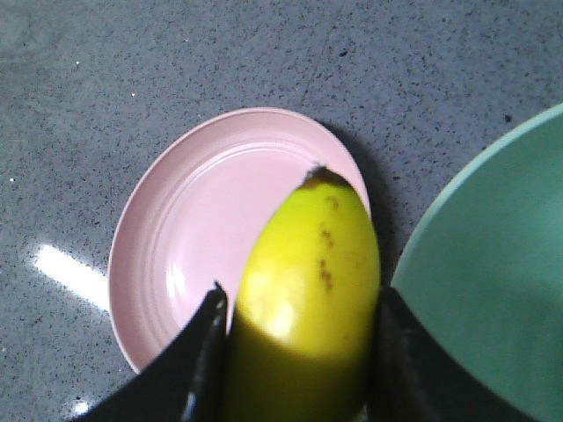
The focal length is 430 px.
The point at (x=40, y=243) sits 0.396 metres from the camera.
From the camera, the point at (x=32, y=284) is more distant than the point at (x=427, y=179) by 0.120 metres.
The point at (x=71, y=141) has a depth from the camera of 0.435 metres.
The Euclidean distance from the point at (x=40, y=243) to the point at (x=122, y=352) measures 0.173 metres.
